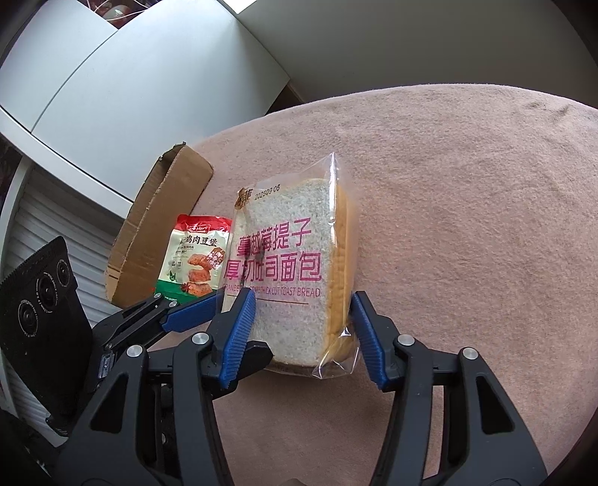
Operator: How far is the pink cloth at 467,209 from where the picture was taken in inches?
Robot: 4.3 inches.
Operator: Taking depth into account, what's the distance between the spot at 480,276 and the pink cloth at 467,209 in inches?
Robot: 1.6 inches.
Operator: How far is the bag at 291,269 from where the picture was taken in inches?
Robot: 4.3 inches.
